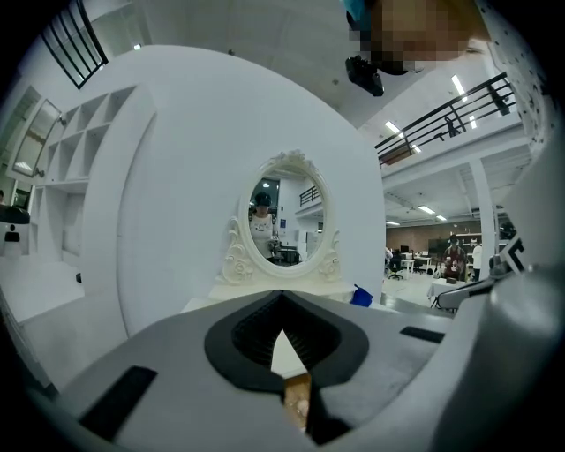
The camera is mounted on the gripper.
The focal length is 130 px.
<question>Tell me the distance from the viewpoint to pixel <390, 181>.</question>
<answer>Around 2.499 m</answer>
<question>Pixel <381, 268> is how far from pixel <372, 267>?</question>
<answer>Around 0.152 m</answer>
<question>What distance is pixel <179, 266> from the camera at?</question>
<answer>Around 0.548 m</answer>
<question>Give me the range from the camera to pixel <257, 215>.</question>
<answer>Around 0.675 m</answer>
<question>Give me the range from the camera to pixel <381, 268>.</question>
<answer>Around 0.922 m</answer>
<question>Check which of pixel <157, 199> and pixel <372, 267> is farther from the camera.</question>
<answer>Pixel <372, 267></answer>
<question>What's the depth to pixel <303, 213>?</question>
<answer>Around 0.760 m</answer>
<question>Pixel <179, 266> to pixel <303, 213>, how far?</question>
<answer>Around 0.712 m</answer>
